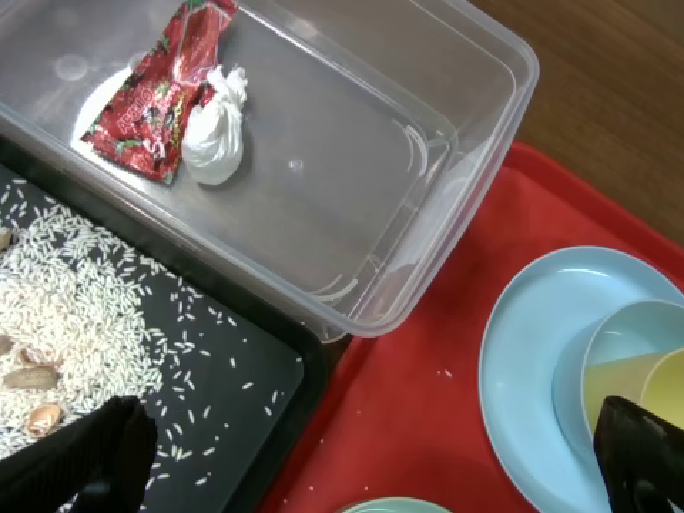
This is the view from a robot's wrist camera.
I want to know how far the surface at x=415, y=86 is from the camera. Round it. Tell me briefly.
13 inches from the camera.

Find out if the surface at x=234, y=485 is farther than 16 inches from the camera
no

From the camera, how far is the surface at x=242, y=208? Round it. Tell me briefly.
It's 12 inches away.

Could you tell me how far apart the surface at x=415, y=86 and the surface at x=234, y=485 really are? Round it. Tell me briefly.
I get 11 inches.

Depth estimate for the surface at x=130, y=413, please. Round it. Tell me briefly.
4 inches or so.

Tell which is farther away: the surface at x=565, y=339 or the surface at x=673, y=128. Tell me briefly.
The surface at x=673, y=128 is further away.

